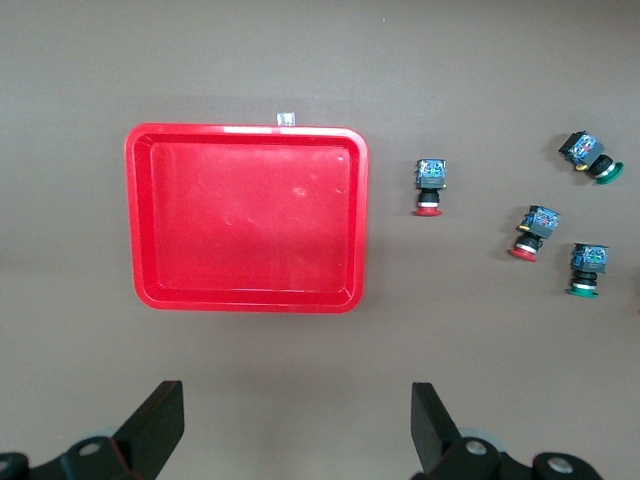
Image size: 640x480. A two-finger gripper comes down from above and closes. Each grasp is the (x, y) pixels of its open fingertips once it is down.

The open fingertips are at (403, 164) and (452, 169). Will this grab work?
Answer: Yes

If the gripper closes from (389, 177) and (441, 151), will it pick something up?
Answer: No

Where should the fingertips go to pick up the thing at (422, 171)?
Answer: [[407, 187], [446, 187]]

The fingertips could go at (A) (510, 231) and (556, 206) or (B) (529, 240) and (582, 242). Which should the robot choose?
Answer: A

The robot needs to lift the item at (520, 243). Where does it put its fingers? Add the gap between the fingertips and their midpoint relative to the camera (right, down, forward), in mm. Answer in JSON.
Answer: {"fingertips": [[510, 222], [545, 239]], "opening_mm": 60, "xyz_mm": [304, -19, 572]}

